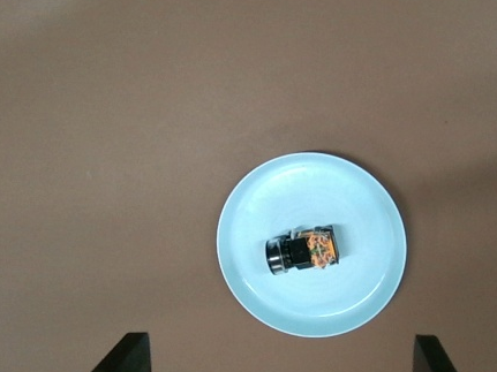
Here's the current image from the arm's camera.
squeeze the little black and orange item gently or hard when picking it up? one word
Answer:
Gently
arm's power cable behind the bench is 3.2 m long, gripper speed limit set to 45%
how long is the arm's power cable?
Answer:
The arm's power cable is 3.2 m long.
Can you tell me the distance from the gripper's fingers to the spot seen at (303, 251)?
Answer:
25.5 cm
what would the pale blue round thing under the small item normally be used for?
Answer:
Serving or holding food
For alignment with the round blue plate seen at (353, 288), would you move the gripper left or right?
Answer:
Right
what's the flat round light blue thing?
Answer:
A plate
